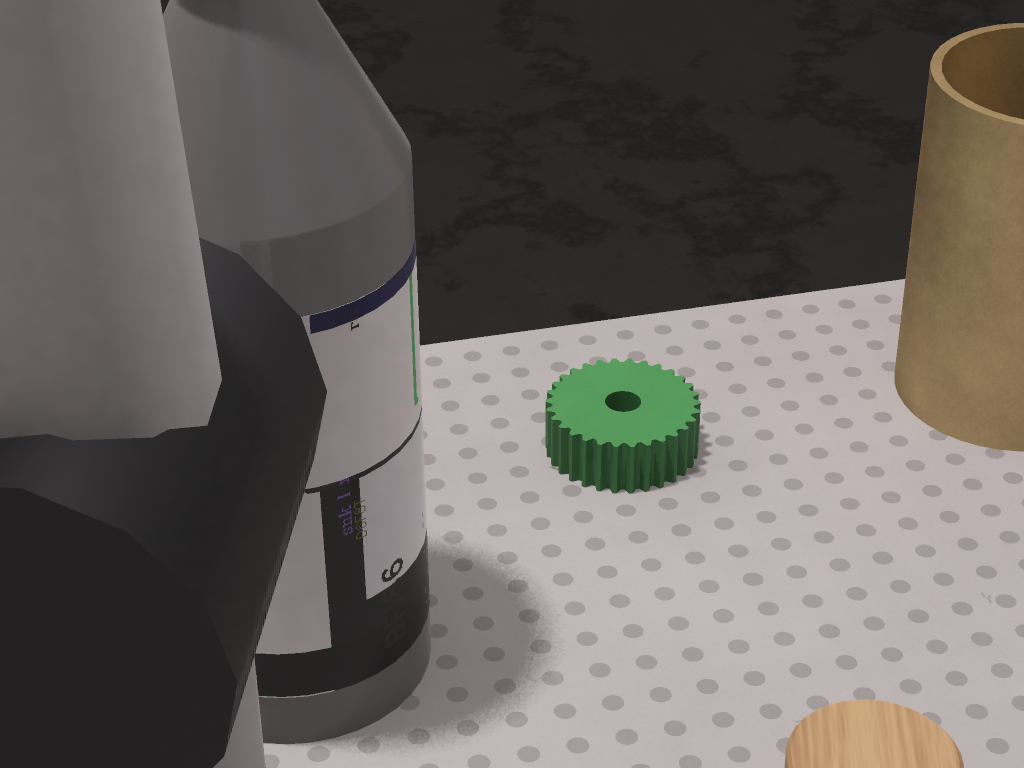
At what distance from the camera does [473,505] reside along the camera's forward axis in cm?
57.5

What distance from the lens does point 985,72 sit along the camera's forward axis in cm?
59.2

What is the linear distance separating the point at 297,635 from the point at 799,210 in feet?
6.062

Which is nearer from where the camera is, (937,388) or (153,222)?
(153,222)

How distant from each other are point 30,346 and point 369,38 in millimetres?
2417

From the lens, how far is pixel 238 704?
29.5cm

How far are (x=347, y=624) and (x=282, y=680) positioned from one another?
0.021 meters

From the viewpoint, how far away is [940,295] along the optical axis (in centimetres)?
58.1

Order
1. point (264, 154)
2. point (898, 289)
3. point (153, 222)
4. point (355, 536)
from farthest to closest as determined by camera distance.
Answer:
point (898, 289) > point (355, 536) > point (264, 154) > point (153, 222)

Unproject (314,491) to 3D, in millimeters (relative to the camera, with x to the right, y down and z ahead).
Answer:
(-43, 24, 458)

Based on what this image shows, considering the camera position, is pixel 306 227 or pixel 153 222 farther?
pixel 306 227

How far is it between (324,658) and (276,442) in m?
0.183

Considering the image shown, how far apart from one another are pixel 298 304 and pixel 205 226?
26 millimetres

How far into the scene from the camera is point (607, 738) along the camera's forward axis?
1.638 ft

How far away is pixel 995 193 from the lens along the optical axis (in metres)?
0.552

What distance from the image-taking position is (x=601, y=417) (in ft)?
1.906

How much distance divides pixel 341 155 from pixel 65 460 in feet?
0.536

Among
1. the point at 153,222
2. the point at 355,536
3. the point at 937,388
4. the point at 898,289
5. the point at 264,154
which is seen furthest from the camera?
the point at 898,289

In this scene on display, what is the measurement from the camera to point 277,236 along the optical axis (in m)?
0.420

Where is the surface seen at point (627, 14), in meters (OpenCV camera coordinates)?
(0.149, -0.478, 2.697)

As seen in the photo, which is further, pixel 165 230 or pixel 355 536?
pixel 355 536

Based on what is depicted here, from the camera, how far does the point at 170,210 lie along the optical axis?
275 millimetres

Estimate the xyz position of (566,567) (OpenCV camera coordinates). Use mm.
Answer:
(14, 49, 552)
